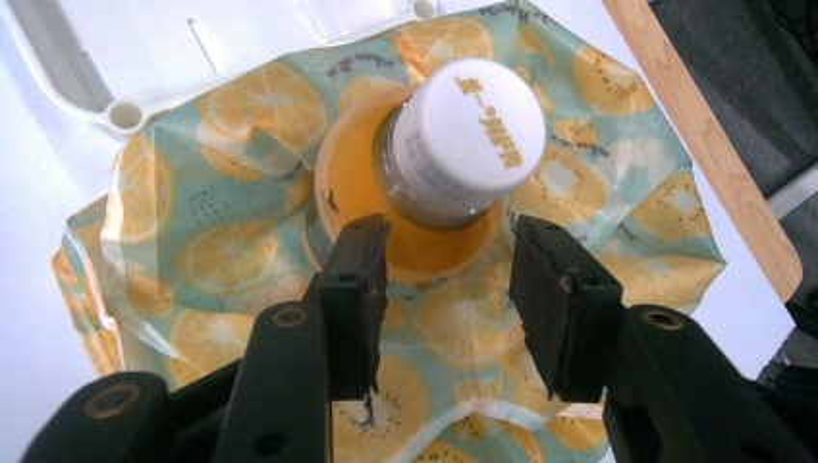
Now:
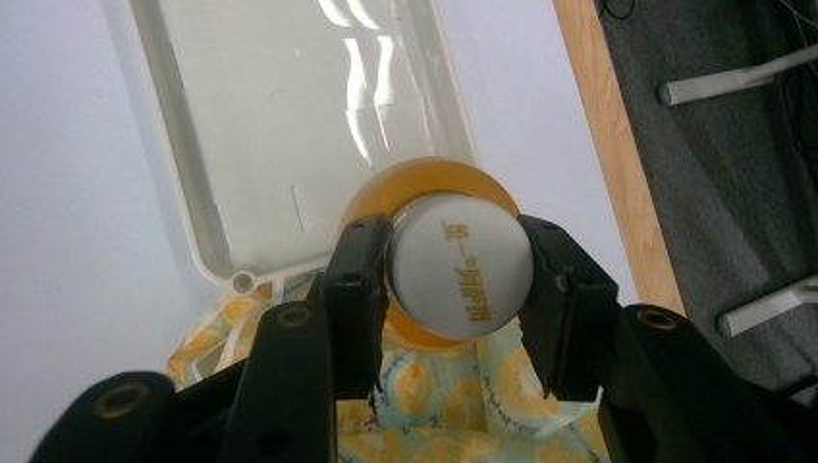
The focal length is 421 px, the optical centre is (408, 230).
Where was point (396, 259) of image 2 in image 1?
moved
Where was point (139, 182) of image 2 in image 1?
out of view
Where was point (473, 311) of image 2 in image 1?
moved
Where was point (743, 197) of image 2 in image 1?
[740, 86]
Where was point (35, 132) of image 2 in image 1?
out of view
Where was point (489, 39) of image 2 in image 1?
out of view
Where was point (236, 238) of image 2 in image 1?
[124, 91]
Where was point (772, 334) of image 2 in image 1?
[808, 220]
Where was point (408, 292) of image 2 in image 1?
moved
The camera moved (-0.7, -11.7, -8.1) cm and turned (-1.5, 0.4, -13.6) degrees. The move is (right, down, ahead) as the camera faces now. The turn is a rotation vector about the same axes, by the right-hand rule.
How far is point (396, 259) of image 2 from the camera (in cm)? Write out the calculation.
Match in image 1: it moved, so can't triangulate
Depth ≈ 9.2 cm
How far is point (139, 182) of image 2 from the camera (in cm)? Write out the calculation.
Match in image 1: out of view, so can't triangulate
Depth ≈ 27.9 cm
